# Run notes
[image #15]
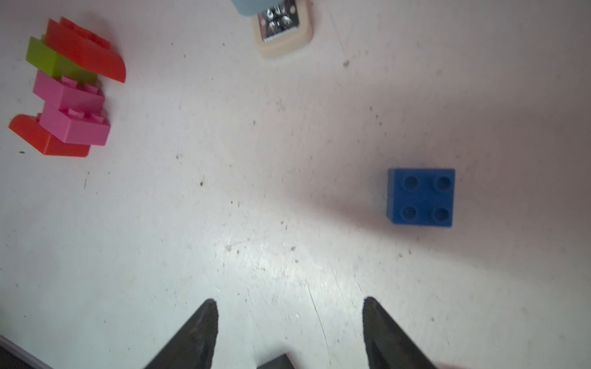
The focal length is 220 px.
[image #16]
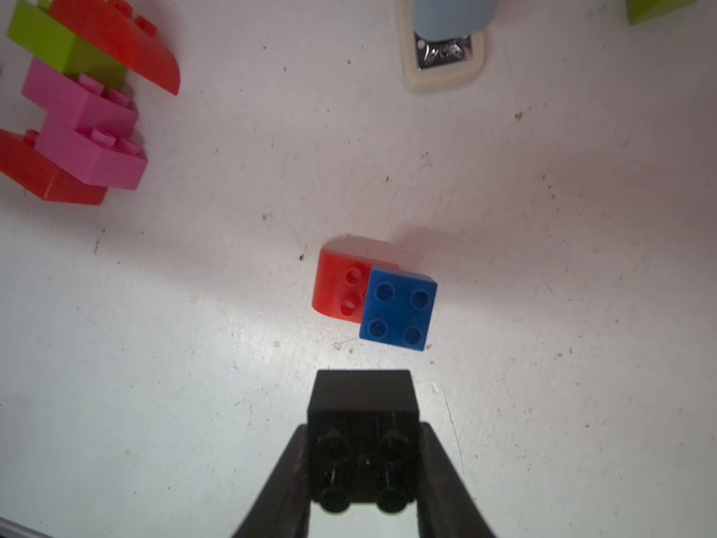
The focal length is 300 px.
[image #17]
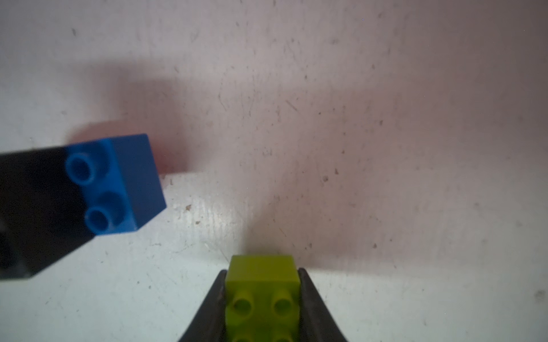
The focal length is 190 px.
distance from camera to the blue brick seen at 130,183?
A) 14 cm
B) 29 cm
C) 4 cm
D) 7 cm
D) 7 cm
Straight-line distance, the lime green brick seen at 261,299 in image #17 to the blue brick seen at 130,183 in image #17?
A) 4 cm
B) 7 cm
B) 7 cm
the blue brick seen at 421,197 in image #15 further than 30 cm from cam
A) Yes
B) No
B) No
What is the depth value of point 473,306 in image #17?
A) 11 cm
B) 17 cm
A) 11 cm
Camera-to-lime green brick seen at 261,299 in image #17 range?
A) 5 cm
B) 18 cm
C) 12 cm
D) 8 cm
D) 8 cm
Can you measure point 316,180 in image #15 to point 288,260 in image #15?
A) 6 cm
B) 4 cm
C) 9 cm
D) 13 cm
A) 6 cm
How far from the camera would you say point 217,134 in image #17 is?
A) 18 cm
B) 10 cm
B) 10 cm
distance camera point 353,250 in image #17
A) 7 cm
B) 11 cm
B) 11 cm
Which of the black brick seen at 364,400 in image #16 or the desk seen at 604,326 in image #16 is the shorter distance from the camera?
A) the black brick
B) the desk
A) the black brick
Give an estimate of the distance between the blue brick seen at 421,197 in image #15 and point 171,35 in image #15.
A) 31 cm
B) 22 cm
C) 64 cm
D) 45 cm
B) 22 cm
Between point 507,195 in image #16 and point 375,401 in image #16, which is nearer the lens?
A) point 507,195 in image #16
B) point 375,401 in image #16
B) point 375,401 in image #16
